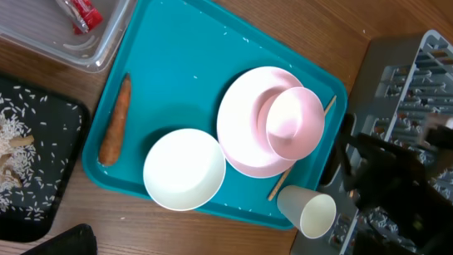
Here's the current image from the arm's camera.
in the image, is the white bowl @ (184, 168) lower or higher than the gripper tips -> Higher
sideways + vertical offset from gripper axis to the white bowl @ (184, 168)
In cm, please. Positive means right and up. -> (-6, -14)
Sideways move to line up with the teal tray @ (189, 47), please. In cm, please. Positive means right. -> -5
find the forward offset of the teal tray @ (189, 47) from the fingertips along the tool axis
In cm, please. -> 35
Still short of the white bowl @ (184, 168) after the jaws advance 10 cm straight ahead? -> Yes
